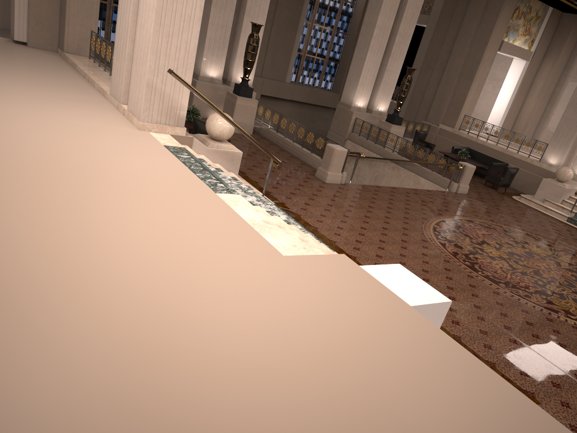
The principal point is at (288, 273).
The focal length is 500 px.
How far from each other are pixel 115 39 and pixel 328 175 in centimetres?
517

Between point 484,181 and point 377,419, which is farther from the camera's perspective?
point 484,181

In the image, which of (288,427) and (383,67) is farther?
(383,67)

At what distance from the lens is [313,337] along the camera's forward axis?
3564 millimetres

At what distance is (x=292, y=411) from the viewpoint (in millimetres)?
2819

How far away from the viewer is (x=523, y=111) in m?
22.2

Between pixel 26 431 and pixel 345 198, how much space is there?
9.08 meters

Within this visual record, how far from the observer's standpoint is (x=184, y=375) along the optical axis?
2851mm

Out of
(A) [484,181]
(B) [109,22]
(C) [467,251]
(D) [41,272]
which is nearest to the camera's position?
(D) [41,272]

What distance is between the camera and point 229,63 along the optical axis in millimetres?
14706

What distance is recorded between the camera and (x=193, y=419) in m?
2.57

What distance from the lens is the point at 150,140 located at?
23.5ft

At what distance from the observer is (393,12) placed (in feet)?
53.7

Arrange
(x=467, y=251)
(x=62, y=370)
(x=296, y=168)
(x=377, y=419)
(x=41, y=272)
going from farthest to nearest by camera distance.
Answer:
(x=296, y=168)
(x=467, y=251)
(x=41, y=272)
(x=377, y=419)
(x=62, y=370)

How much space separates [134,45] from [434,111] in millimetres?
15557

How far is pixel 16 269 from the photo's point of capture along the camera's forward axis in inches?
132

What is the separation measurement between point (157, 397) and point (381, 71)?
17291mm

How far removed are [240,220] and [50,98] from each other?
4686 mm

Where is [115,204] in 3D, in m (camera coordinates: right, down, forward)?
(-1.67, -0.66, 4.78)

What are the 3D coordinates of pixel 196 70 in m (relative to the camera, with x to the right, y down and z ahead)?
(-2.62, -5.80, 14.22)

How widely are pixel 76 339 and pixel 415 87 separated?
21.2 metres

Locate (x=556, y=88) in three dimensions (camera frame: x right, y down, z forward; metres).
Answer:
(11.75, -8.12, 21.78)

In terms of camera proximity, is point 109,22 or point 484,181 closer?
point 484,181
